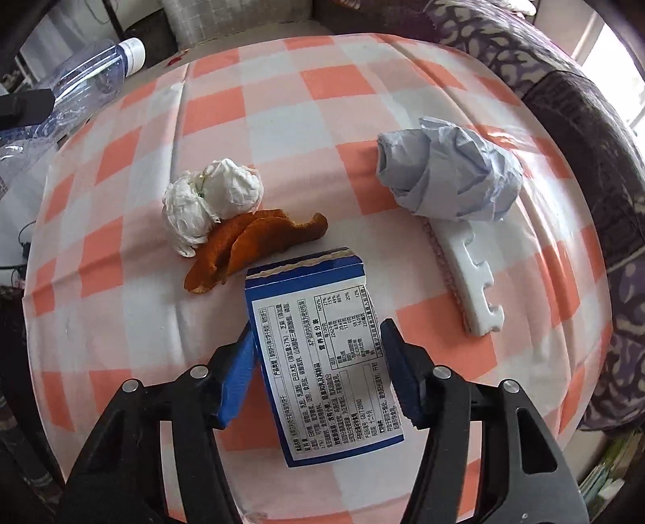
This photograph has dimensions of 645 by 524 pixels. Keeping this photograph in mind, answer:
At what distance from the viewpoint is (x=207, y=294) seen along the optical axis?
0.434ft

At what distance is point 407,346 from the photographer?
0.09 m

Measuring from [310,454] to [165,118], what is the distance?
0.940 feet

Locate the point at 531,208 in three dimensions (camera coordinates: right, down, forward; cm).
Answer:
(16.1, -4.2, 13.7)

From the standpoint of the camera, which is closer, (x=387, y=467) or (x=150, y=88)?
(x=387, y=467)

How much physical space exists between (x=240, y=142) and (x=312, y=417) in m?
0.18

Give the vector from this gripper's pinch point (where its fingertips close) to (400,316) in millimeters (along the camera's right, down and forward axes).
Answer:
(41, -8, 0)

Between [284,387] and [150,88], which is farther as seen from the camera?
[150,88]

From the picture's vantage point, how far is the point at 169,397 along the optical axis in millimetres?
65

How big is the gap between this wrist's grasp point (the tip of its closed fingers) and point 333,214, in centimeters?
6.8

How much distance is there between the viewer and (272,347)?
0.10 m

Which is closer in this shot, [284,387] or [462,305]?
[284,387]

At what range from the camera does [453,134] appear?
0.10m

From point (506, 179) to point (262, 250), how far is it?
13.7 centimetres

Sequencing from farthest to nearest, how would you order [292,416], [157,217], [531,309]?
[157,217], [531,309], [292,416]

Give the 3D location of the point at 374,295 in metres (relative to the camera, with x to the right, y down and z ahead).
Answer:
(0.028, 0.017, 0.133)

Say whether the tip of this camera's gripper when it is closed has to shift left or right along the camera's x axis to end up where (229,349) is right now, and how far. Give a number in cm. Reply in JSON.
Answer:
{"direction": "left", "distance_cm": 3.8}

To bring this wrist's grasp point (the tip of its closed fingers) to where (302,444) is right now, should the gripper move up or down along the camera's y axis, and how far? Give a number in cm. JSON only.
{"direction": "down", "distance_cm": 4.3}

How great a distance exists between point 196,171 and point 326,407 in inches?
6.74

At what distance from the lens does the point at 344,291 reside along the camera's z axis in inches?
4.29

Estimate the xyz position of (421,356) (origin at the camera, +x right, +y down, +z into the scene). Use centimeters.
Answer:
(3.8, 3.5, 8.5)

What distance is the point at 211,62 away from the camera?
0.675 ft

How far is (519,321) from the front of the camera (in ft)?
0.40

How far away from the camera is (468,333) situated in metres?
0.12

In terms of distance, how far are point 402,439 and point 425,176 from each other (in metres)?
0.12

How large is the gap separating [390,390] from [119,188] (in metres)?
0.25

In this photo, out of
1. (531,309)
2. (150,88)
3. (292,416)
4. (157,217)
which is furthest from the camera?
(150,88)
